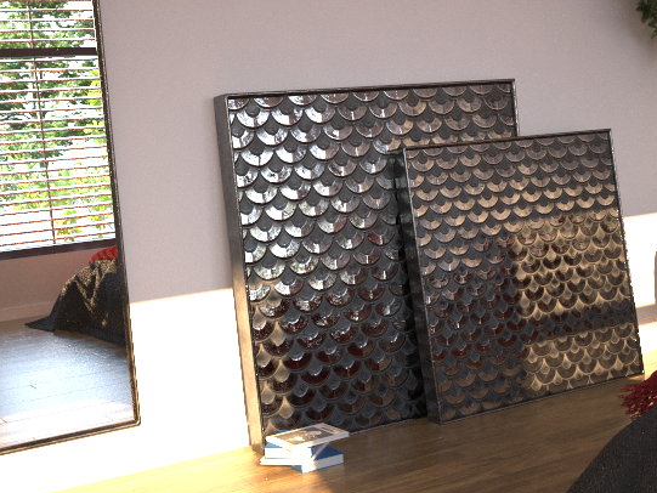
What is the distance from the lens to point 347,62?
3.96 m

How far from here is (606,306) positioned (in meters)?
4.32

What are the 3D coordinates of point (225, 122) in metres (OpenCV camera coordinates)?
(-0.35, -0.42, 3.65)

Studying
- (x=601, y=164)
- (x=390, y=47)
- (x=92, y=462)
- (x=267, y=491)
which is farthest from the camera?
(x=601, y=164)

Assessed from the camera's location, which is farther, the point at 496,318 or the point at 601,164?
the point at 601,164

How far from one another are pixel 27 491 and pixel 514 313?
1.86 meters

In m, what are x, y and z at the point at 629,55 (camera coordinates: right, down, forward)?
(1.31, -0.83, 4.64)

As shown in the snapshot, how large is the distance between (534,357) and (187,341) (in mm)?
1349

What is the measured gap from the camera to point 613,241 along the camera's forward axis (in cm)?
437

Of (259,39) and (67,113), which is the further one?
(259,39)

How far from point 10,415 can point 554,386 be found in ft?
6.64

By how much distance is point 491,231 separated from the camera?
407 cm

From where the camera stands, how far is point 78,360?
3.53m

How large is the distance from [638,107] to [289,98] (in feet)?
5.77

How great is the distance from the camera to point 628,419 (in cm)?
378

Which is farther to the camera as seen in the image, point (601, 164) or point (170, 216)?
point (601, 164)

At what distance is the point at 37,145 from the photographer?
3.42m

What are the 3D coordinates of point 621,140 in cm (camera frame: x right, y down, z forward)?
(128, -46, 464)

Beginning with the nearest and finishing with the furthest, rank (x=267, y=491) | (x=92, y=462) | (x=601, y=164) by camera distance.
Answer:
(x=267, y=491) < (x=92, y=462) < (x=601, y=164)

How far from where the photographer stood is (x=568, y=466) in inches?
131

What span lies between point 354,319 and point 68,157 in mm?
1153

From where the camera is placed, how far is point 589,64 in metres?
4.53

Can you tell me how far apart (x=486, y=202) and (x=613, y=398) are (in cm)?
89
